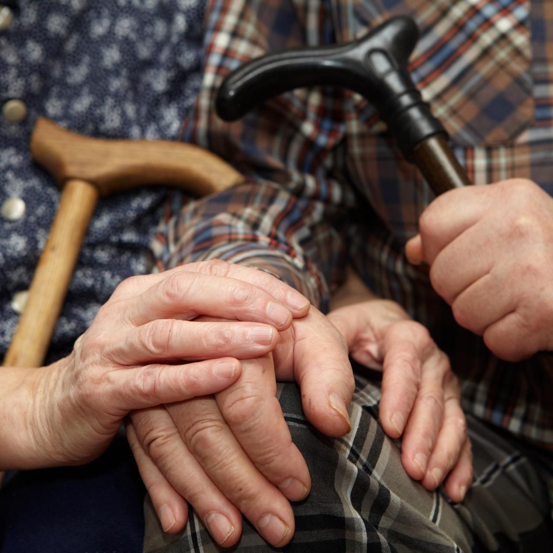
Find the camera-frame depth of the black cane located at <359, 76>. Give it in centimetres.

The depth is 49.2 centimetres.

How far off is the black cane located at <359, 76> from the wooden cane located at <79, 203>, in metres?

They're about 0.188 metres apart.

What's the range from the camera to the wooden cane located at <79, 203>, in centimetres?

The wooden cane located at <79, 203> sits about 52.1 centimetres away.

